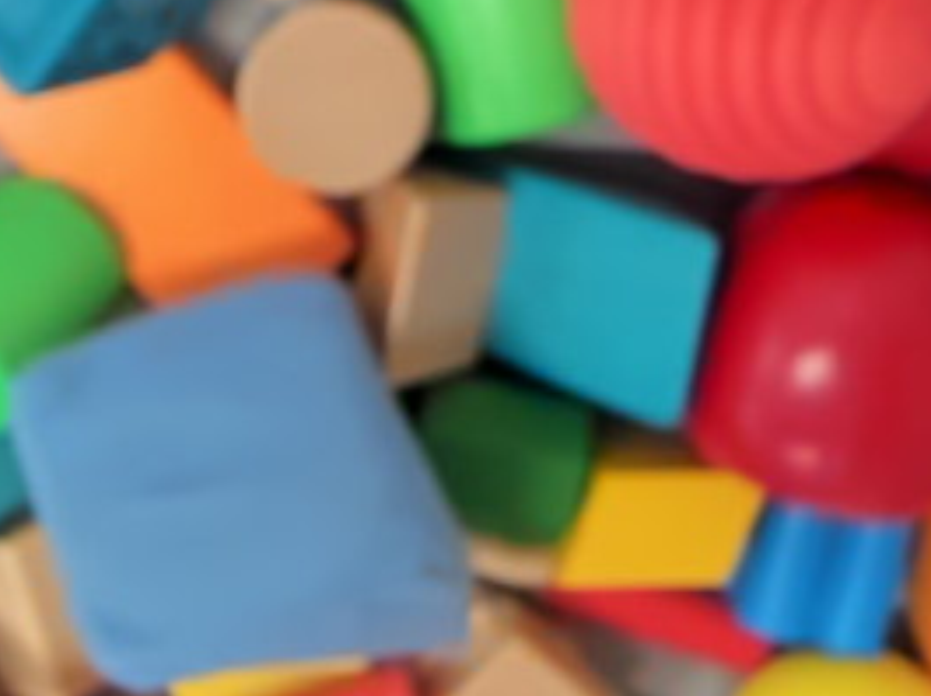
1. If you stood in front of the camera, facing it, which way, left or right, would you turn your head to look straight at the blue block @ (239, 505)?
right
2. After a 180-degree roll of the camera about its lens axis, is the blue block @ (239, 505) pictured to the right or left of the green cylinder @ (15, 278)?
left
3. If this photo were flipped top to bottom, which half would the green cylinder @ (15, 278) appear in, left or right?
left
